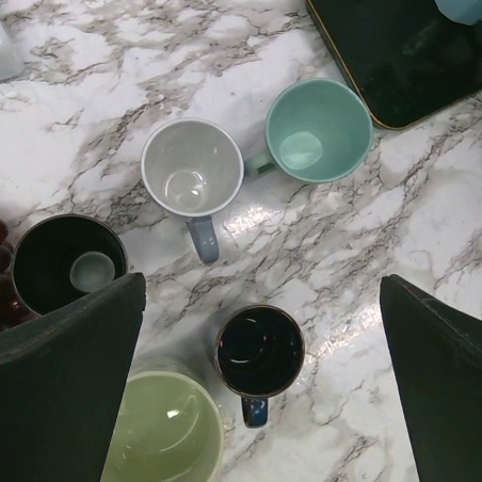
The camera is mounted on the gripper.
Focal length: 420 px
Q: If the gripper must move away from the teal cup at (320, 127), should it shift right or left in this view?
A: Left
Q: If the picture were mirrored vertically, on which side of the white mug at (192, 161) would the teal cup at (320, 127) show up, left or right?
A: Right
